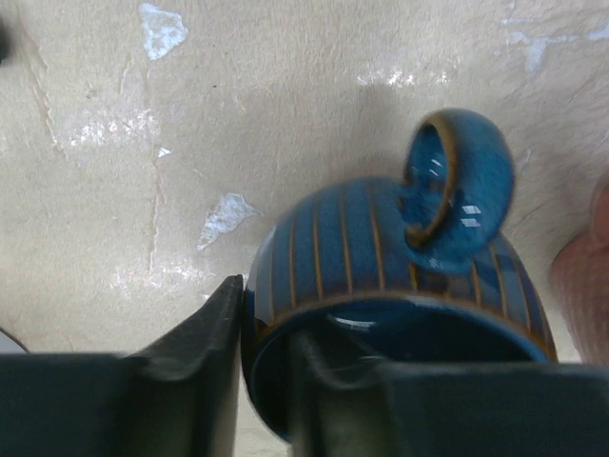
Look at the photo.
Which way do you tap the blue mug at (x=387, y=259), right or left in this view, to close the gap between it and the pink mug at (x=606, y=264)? right
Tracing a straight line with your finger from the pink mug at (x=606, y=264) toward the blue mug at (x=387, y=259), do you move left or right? left
